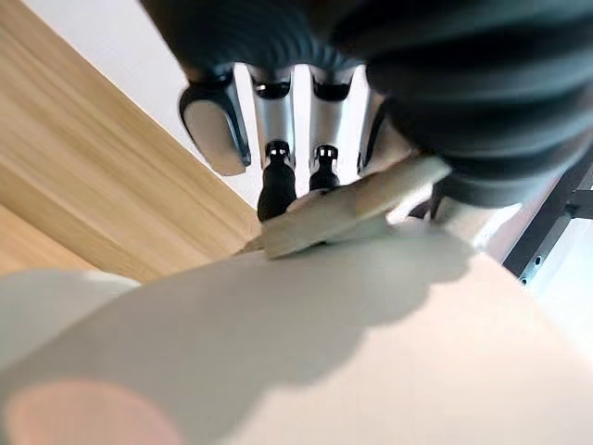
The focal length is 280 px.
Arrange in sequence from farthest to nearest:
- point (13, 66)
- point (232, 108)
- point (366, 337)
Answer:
point (13, 66), point (232, 108), point (366, 337)

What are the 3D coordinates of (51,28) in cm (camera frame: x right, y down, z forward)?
(-11.4, -9.1, 12.3)

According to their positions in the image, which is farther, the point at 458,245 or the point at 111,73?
the point at 111,73

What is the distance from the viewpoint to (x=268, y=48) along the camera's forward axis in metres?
0.06

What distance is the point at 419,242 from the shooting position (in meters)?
0.06

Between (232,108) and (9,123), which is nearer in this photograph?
(232,108)

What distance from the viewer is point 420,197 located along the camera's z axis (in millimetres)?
65

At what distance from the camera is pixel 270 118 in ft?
0.41

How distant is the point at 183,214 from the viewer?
0.15 metres

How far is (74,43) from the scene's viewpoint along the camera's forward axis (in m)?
0.13

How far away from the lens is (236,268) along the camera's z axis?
7.2 cm

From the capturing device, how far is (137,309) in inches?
2.71

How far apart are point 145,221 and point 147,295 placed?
0.274ft

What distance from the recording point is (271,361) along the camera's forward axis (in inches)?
1.93

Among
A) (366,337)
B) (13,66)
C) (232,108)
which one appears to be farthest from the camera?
(13,66)

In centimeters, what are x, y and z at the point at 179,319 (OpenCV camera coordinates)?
(-2.7, 1.9, 6.1)

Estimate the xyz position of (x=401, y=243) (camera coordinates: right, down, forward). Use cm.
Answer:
(2.2, 0.3, 6.4)

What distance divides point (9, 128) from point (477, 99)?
17.6 cm

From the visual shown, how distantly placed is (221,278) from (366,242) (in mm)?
37

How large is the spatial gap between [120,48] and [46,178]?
0.07m

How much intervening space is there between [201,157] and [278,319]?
0.13 m
